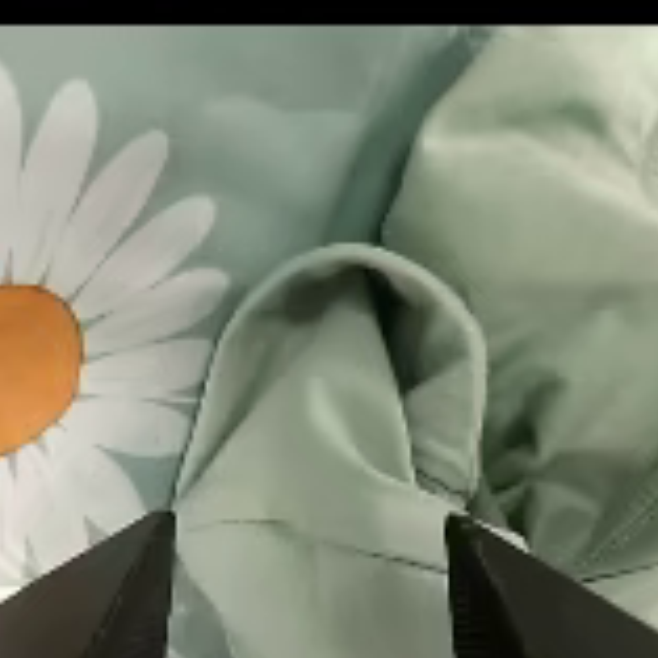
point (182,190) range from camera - 22.8 centimeters.
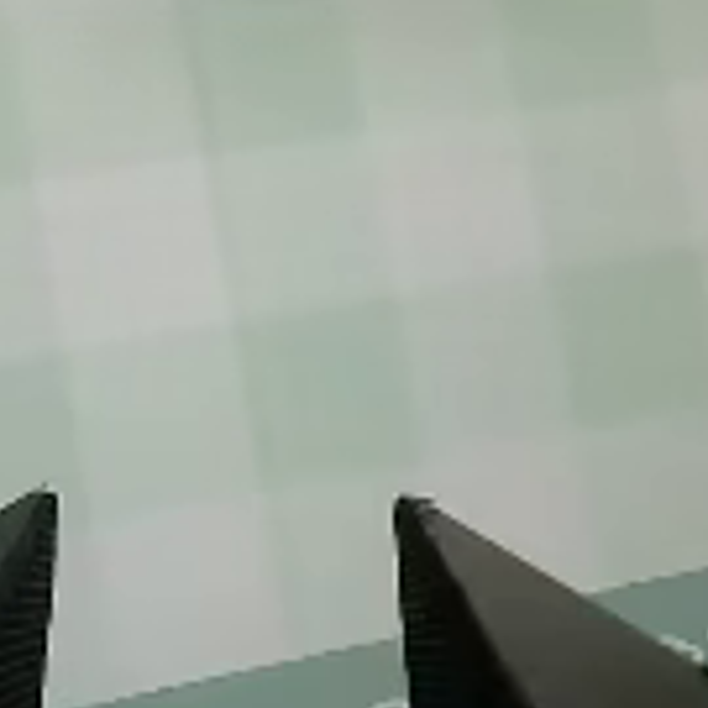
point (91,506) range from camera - 28.0 centimeters.
